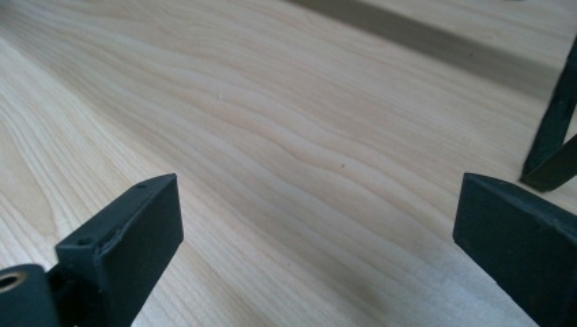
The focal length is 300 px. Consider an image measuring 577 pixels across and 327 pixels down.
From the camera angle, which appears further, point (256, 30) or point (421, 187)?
point (256, 30)

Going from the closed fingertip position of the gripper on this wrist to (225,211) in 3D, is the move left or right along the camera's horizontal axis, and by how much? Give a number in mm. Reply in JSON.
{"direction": "left", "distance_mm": 45}

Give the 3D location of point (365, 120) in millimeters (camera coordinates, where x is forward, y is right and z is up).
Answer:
(211, 55, 30)

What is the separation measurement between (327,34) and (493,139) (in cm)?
16.4

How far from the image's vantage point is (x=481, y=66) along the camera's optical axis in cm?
24.1

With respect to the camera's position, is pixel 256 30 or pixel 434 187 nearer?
pixel 434 187

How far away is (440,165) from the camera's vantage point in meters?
0.185

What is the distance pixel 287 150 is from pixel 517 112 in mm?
164

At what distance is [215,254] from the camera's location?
0.152 metres

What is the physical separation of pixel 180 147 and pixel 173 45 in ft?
0.401

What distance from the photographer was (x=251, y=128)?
0.208 metres

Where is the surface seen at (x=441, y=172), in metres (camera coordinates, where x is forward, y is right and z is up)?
(0.183, 0.095, -0.006)

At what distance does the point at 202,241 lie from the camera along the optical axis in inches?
6.15

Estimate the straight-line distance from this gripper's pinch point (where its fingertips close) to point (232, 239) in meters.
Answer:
0.068

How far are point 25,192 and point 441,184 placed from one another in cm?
24.9

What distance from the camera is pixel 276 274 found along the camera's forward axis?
0.146 m

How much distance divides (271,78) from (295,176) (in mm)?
96

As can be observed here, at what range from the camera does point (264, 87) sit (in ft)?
0.764

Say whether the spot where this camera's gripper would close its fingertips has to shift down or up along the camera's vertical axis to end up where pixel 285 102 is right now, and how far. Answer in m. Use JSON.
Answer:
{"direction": "up", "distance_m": 0.052}

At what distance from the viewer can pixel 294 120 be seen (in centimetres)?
21.3

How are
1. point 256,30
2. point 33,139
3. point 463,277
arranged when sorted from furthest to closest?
point 256,30 > point 33,139 > point 463,277

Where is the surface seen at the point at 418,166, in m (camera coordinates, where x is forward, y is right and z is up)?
(0.186, 0.082, -0.002)

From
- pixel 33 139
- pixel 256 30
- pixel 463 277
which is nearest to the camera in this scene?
pixel 463 277

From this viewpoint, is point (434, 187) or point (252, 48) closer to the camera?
point (434, 187)

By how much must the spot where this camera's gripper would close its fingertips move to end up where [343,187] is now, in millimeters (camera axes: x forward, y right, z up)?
(67, 25, -8)

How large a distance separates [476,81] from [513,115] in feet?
0.134

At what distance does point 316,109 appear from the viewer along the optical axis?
0.218 m
